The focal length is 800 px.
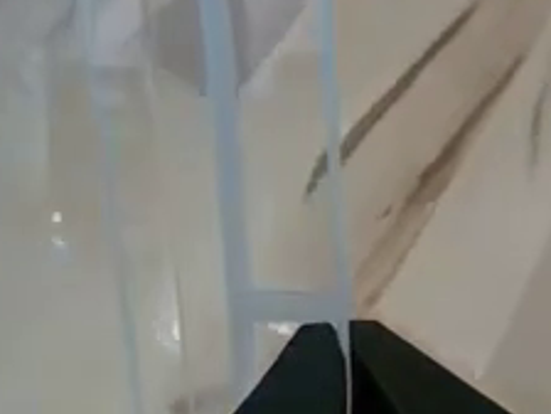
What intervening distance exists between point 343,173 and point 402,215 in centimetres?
2.7

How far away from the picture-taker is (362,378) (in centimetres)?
8.6

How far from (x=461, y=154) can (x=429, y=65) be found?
43mm

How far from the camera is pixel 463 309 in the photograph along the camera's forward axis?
29.4 centimetres

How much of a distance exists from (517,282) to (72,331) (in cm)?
16.7

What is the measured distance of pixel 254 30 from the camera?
32.3 centimetres

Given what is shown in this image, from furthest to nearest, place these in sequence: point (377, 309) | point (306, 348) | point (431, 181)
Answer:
point (431, 181)
point (377, 309)
point (306, 348)

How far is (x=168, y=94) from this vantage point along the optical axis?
296 millimetres

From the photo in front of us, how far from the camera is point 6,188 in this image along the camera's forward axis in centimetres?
26.2

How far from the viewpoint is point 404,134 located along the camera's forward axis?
322 millimetres

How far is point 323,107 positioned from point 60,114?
101 mm

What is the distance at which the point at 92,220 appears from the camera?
0.875 feet

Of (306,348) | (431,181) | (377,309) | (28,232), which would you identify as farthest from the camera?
(431,181)

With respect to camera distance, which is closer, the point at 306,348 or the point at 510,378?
the point at 306,348

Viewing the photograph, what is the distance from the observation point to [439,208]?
311 millimetres

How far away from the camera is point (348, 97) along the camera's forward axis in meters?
0.321

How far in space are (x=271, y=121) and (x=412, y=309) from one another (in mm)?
88

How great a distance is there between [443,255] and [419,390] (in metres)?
0.227

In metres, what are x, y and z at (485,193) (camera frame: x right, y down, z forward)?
(0.083, -0.005, 0.321)

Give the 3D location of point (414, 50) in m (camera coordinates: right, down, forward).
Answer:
(0.059, -0.066, 0.343)

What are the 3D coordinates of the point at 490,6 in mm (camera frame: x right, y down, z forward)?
(98, -92, 369)

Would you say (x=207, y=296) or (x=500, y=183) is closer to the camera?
(x=207, y=296)
